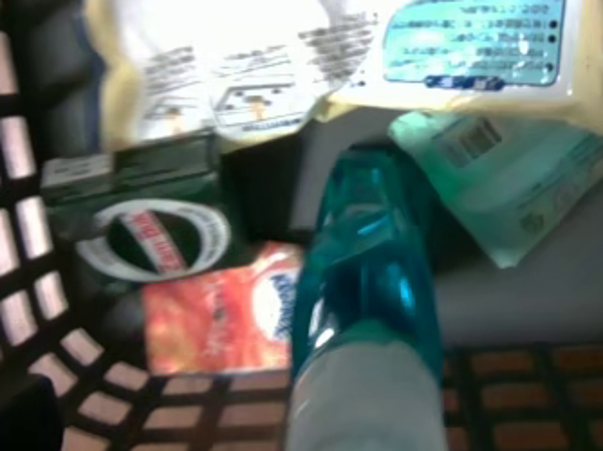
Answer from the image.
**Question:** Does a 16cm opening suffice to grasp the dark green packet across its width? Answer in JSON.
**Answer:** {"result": true}

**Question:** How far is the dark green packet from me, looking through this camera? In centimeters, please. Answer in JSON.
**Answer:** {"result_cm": 20.6}

